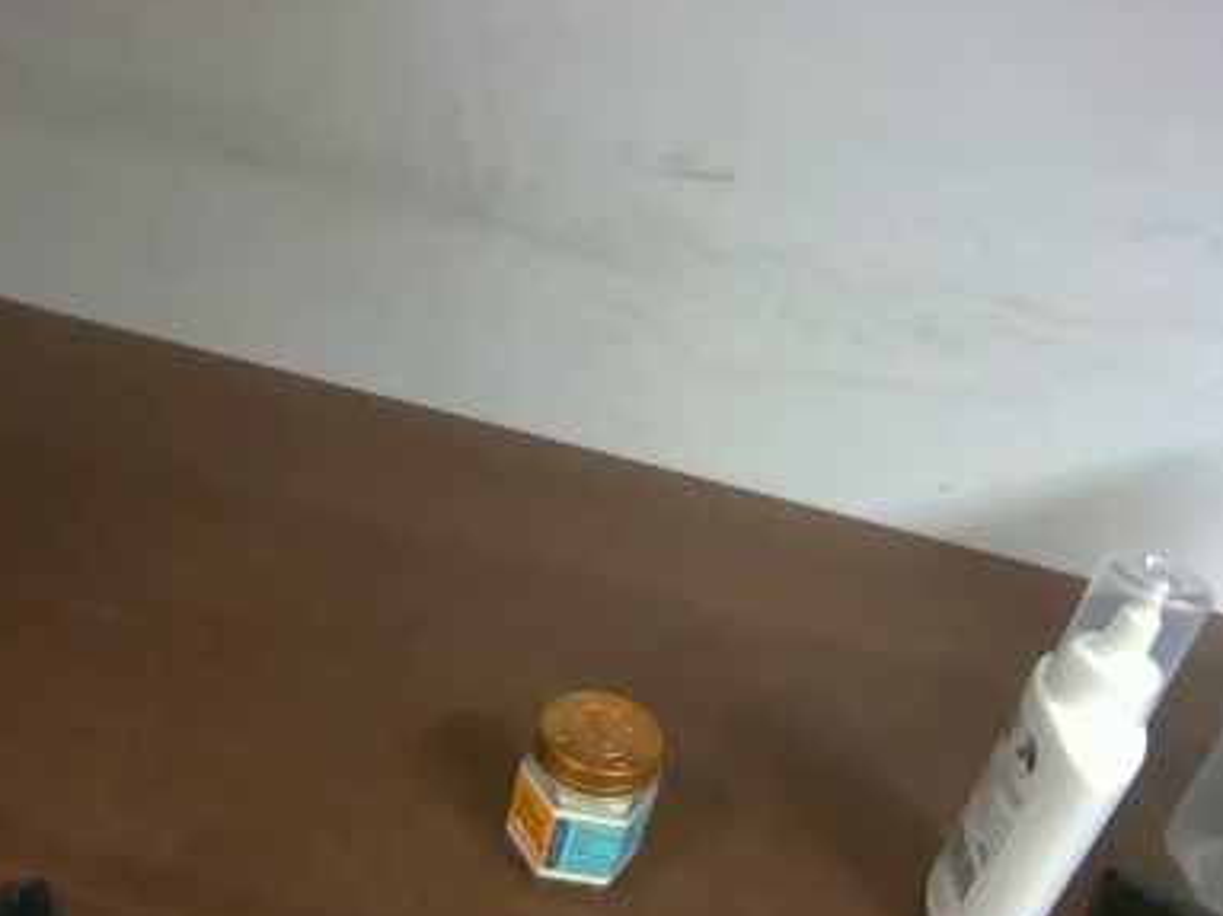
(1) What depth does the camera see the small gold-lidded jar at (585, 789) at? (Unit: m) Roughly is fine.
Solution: It's roughly 0.30 m from the lens.
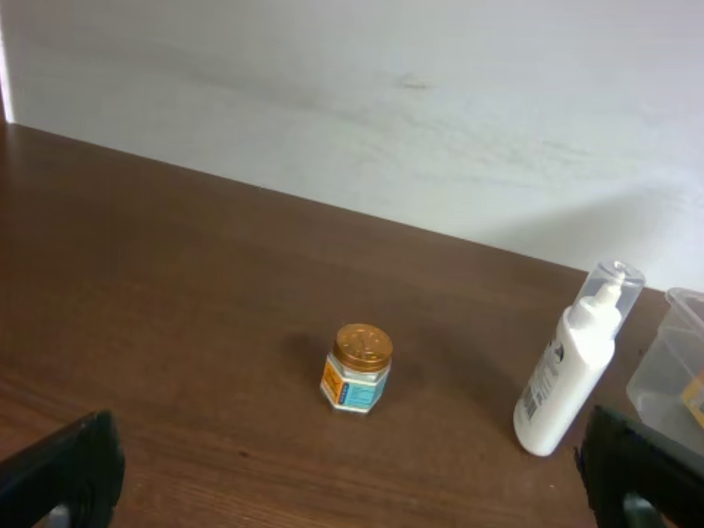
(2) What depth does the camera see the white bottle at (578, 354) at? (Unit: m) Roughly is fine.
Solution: It's roughly 0.28 m from the lens.
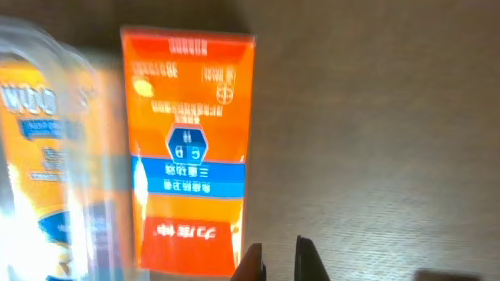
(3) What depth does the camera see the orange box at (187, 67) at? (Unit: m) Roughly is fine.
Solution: It's roughly 0.17 m from the lens.
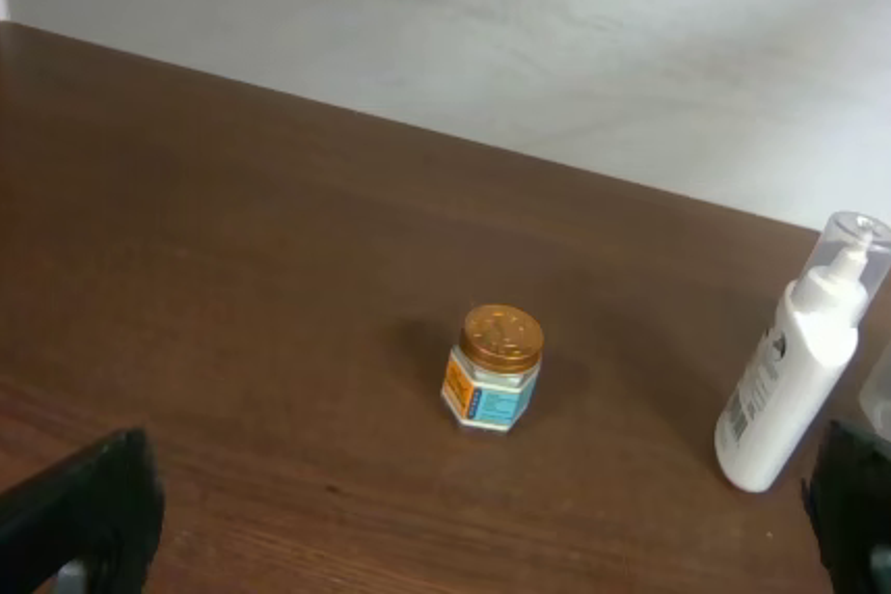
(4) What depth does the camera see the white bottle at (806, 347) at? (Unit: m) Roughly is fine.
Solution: It's roughly 0.28 m from the lens.
